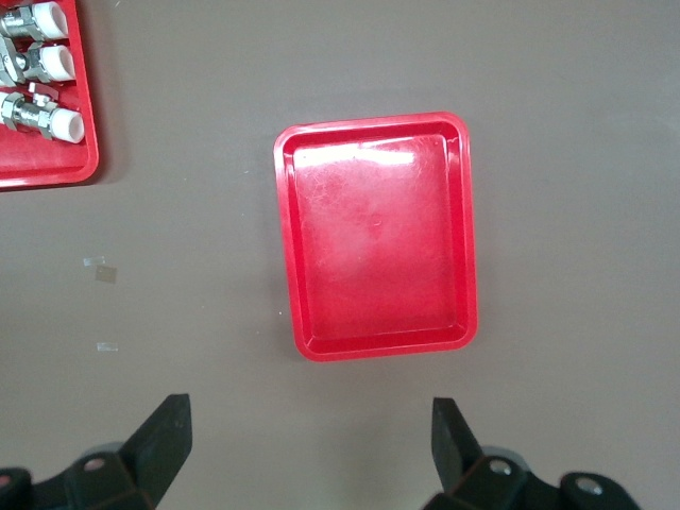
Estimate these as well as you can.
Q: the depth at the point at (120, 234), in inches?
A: 23.4
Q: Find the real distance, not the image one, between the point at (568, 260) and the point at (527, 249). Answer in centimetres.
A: 6.6
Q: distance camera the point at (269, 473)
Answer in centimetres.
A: 65.3
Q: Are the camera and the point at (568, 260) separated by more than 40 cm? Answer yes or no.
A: Yes
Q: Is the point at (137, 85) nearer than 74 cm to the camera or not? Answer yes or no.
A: Yes
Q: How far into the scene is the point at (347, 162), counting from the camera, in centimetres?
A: 58.2
